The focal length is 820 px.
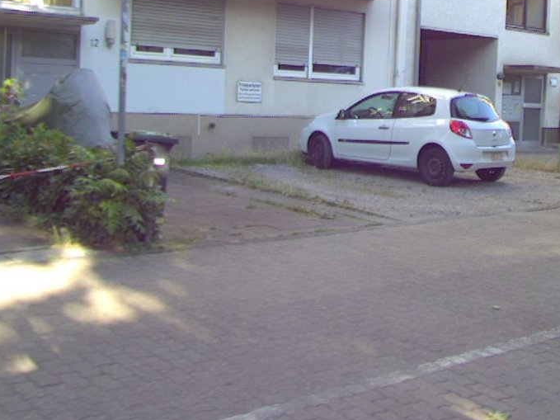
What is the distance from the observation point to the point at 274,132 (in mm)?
16886

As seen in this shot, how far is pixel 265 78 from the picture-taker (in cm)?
1655

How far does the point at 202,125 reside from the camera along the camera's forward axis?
1579cm

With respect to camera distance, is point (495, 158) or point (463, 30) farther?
point (463, 30)

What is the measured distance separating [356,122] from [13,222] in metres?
7.12

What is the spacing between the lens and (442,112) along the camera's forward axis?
496 inches

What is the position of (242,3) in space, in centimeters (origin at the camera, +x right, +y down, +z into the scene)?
(-74, -392, 1593)

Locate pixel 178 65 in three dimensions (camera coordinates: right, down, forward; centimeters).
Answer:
(-188, -261, 1529)

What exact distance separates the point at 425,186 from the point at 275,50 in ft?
19.0

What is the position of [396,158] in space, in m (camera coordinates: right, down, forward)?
(1.91, -0.82, 13.22)

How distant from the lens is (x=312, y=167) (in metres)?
14.0

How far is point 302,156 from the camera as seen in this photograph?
15.3m

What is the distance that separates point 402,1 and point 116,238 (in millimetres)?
12980

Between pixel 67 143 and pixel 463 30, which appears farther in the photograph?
pixel 463 30

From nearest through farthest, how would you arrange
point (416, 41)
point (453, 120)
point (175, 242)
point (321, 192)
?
point (175, 242) → point (321, 192) → point (453, 120) → point (416, 41)

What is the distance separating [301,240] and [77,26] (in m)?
8.03

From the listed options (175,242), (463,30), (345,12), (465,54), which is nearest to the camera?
(175,242)

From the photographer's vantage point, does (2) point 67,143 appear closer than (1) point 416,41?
Yes

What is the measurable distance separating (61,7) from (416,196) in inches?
276

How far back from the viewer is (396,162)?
13.3 metres

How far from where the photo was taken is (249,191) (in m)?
10.8

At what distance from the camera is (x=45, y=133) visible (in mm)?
8493

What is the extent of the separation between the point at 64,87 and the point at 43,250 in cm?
359
